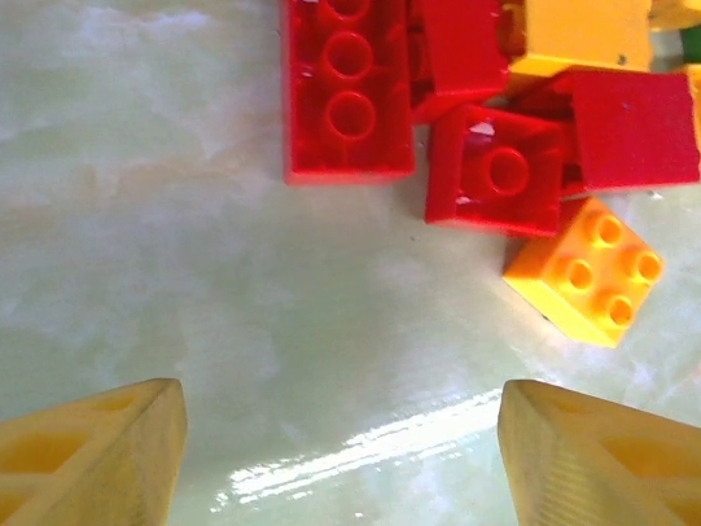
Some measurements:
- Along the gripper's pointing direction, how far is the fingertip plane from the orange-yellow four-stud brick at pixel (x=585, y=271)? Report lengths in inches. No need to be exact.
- 2 inches more.
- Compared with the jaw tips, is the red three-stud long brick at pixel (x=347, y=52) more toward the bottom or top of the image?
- The red three-stud long brick at pixel (x=347, y=52) is nearer the top of the image than the jaw tips.
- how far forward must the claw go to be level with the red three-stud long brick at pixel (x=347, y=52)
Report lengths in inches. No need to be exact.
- Approx. 3 inches.
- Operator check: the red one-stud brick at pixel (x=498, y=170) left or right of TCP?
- The red one-stud brick at pixel (x=498, y=170)? right.
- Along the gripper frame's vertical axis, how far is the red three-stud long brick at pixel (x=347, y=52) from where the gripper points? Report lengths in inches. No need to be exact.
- Go 2 inches up.
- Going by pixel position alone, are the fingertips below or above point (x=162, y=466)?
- In the photo, the fingertips are above point (x=162, y=466).
